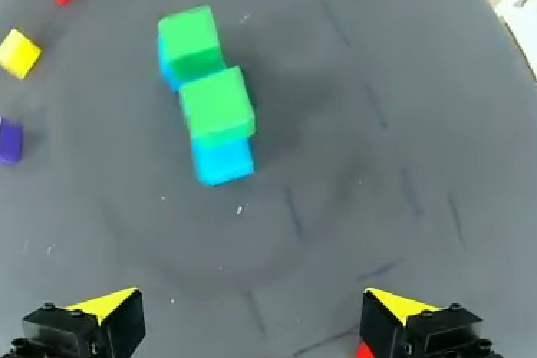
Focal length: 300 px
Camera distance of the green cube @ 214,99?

It's roughly 14.4 cm from the lens.

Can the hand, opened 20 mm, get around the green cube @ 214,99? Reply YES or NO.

NO

